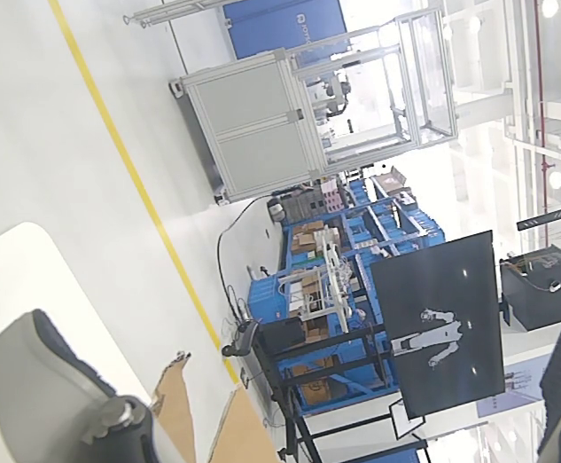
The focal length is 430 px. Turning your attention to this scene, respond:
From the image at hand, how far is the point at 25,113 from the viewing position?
161.2 centimetres

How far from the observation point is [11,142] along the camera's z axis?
1.50 metres

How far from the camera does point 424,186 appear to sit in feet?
25.64

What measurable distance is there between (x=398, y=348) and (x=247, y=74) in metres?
2.22

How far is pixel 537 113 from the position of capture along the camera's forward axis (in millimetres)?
6502

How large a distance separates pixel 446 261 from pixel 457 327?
0.53 m

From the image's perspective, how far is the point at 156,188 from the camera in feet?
8.20

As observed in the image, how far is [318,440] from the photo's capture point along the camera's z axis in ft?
12.49

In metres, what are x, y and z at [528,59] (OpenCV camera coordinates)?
(3.859, -2.742, 6.413)

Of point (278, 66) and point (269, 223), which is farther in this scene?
point (269, 223)

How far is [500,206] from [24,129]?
745.8 cm

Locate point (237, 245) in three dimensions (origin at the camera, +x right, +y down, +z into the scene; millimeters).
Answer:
(-365, 125, 3851)

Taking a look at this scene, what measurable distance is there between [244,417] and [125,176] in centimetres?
194.5

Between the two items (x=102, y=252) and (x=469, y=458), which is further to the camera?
(x=469, y=458)

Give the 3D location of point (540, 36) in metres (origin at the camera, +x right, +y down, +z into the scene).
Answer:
(3.860, -2.973, 6.121)

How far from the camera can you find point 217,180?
3.81 metres

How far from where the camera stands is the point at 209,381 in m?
2.33

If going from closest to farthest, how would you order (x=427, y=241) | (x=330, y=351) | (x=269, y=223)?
(x=330, y=351) → (x=427, y=241) → (x=269, y=223)

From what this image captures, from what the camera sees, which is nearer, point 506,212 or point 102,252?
point 102,252

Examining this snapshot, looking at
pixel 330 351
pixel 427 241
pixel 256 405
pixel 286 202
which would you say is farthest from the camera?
pixel 286 202

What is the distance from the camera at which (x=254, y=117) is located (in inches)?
133.08

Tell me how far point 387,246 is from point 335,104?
181.3cm

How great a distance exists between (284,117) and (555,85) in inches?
204.78
